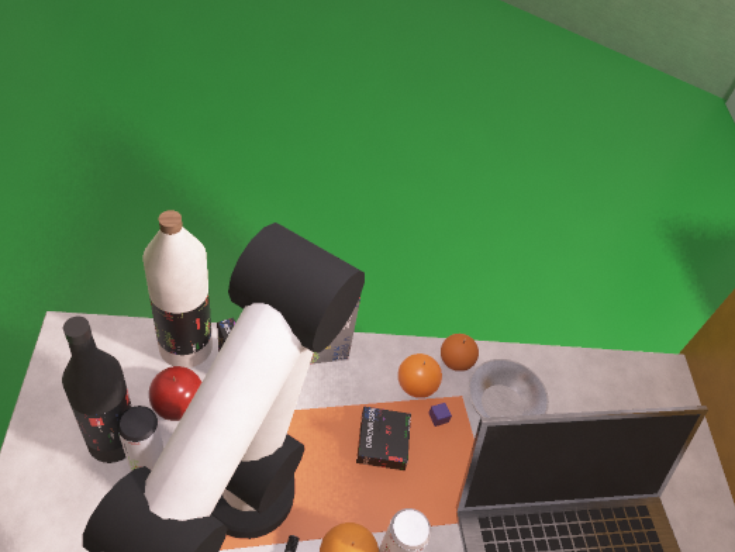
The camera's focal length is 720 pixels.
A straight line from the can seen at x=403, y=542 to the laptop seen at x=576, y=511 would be thirty-two centimetres long.
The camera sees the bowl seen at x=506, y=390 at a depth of one hundred twenty-two centimetres.
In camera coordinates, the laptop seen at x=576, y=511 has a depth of one hundred nine centimetres.
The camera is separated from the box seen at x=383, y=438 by one hundred ten centimetres.
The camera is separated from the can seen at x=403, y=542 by ninety centimetres.
